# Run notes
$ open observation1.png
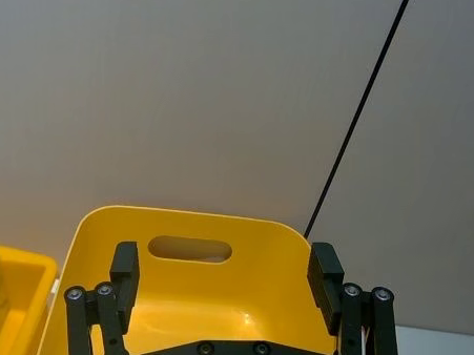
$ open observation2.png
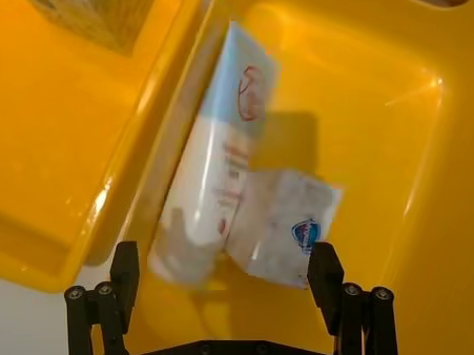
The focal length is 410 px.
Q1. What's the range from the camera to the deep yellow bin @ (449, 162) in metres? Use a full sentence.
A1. As far as I can tell, the deep yellow bin @ (449, 162) is 0.328m from the camera.

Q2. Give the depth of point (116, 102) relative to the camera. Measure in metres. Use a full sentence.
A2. The range from the camera to point (116, 102) is 0.319m.

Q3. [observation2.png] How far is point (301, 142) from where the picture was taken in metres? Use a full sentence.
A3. The distance between the lens and point (301, 142) is 0.338m.

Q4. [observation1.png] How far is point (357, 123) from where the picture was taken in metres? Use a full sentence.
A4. The range from the camera to point (357, 123) is 0.335m.

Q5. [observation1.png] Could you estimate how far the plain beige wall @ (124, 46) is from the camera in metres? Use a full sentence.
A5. The z-distance from the camera to the plain beige wall @ (124, 46) is 0.289m.

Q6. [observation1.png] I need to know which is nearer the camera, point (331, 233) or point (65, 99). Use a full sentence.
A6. From the camera's viewpoint, the closer of point (331, 233) and point (65, 99) is point (65, 99).

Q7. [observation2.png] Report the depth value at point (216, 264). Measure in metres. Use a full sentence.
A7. Point (216, 264) has a depth from the camera of 0.330m.

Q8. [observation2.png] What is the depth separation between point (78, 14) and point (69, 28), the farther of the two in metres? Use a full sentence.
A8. Relative to point (78, 14), point (69, 28) is further back by 0.050m.

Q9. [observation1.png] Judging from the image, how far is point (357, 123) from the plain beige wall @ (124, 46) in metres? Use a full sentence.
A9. A string stretched from point (357, 123) to the plain beige wall @ (124, 46) would measure 0.188m.

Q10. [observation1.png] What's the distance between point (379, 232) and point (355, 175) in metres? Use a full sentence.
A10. A string stretched from point (379, 232) to point (355, 175) would measure 0.075m.

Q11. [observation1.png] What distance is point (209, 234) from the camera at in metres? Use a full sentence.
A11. The camera depth at point (209, 234) is 0.388m.

